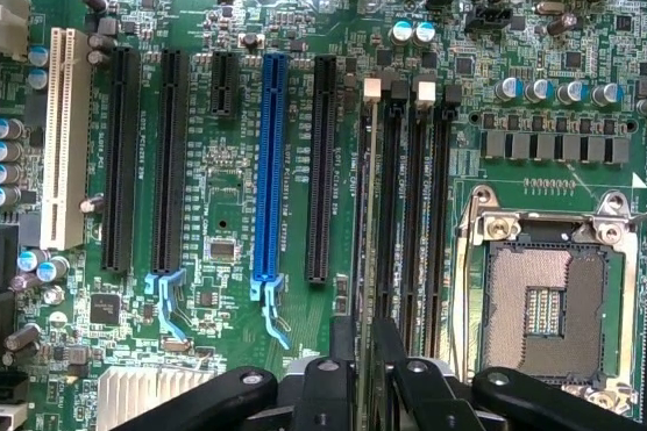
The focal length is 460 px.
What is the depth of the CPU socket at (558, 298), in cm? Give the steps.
True size ≈ 7.8 cm
Endpoints: (453, 294), (635, 302)
Apparent size = √((635 − 453)² + (302 − 294)²) = 182 px
Distance = focal length × true size ÷ apparent size = 460 × 7.8 ÷ 182 = 19.7 cm
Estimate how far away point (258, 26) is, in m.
0.191
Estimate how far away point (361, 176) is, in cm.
19.0
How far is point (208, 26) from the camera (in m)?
0.190
